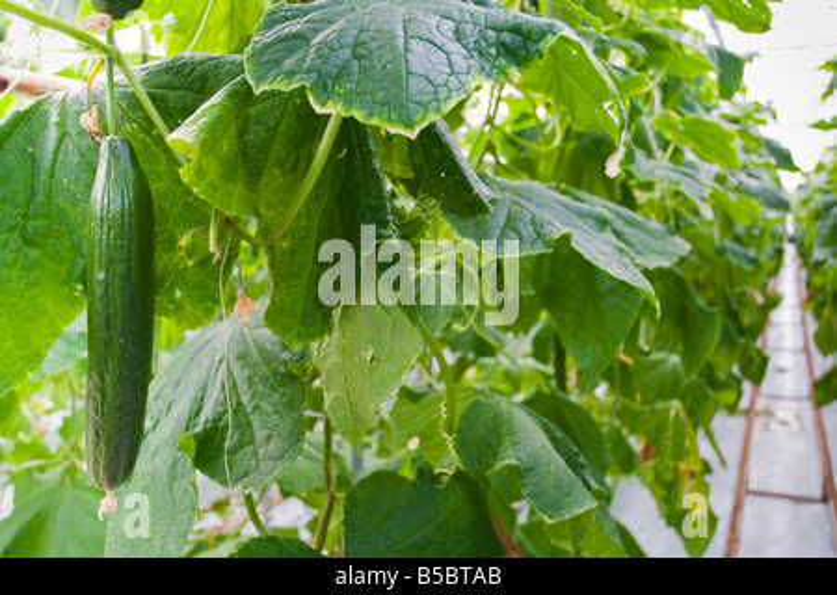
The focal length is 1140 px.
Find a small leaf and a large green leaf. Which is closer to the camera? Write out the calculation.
Small leaf: pixel (419, 519), depth: about 130.7 cm
Large green leaf: pixel (268, 183), depth: about 103.6 cm
Comparison: 103.6 < 130.7
Answer: large green leaf
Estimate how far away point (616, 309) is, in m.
1.45
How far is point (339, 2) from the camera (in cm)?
95.3
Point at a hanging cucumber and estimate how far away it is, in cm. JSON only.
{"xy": [119, 311], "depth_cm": 92.7}
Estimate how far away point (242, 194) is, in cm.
101.3
